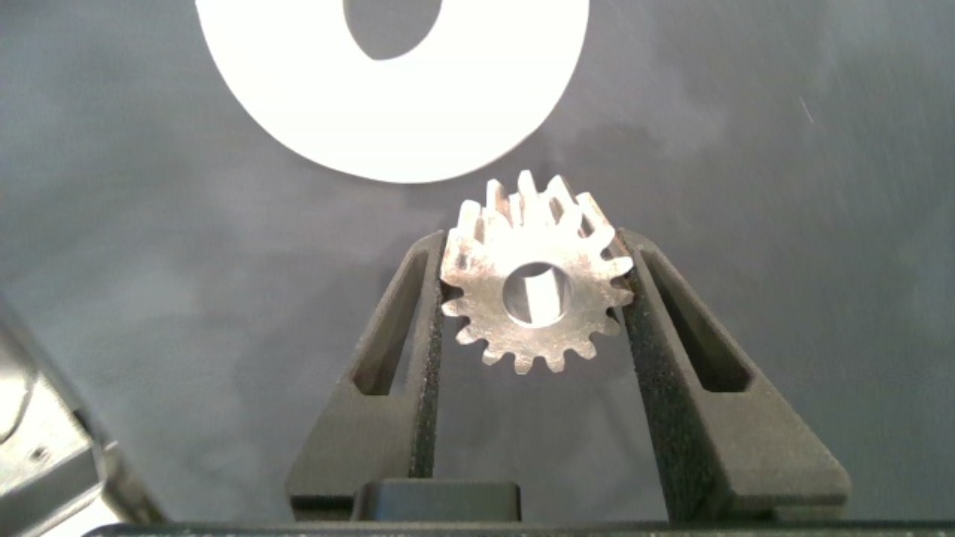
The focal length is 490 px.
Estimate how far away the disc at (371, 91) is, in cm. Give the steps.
True span ≈ 13.0 cm
Endpoints: (232, 91), (563, 91)
Span in the image = 563 - 232 = 331 px
Distance from the camera = focal length · true span / span in the image = 490 · 13.0 / 331 = 19.2 cm
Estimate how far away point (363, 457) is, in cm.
6.7
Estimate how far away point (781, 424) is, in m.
0.07
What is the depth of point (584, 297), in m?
0.10
